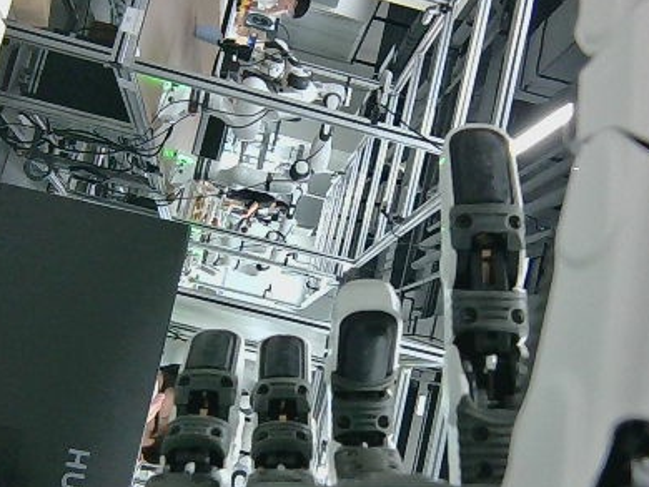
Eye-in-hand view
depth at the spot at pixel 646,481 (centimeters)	6.9
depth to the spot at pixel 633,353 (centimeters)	7.1
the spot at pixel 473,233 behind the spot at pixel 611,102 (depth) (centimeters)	9.4
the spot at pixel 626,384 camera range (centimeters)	7.1
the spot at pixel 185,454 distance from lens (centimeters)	18.1
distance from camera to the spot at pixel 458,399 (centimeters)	16.2
